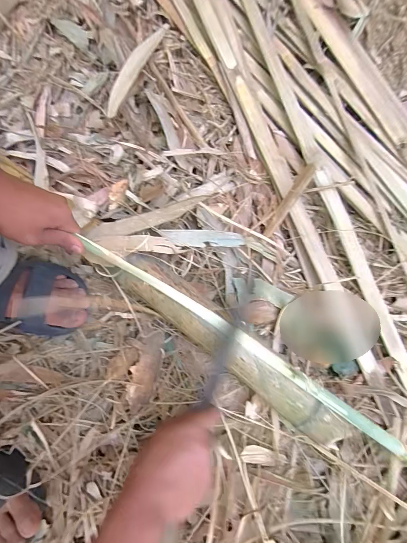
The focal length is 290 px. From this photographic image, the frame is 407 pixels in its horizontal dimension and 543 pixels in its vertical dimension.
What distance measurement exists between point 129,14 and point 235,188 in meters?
0.34

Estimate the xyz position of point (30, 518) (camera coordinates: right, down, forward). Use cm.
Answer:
(-23.8, 34.0, 39.4)

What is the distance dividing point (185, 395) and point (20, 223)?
312 millimetres

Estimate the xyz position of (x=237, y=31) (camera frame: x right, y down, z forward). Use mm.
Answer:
(62, -433, 516)

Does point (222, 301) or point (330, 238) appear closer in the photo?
point (222, 301)

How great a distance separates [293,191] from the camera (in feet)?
1.45

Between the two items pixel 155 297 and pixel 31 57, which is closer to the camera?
pixel 155 297

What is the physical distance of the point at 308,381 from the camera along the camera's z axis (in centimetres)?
40.5

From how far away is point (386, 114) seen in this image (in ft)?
1.64

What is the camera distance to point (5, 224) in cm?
31.0

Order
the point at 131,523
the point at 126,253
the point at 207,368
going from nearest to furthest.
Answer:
the point at 131,523, the point at 126,253, the point at 207,368

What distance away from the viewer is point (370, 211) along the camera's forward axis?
1.660ft

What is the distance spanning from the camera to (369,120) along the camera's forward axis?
51.3cm

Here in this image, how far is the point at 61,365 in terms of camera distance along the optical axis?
464mm

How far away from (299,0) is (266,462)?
0.77m

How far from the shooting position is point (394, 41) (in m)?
0.54

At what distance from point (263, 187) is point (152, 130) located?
228 millimetres

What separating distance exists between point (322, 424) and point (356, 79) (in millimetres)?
559

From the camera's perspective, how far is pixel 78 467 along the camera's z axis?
38.7 centimetres

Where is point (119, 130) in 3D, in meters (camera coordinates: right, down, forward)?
(-0.147, -0.249, 0.505)

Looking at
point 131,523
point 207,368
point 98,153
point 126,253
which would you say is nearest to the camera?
point 131,523

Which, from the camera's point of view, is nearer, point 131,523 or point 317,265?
point 131,523

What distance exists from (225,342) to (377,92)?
1.658ft
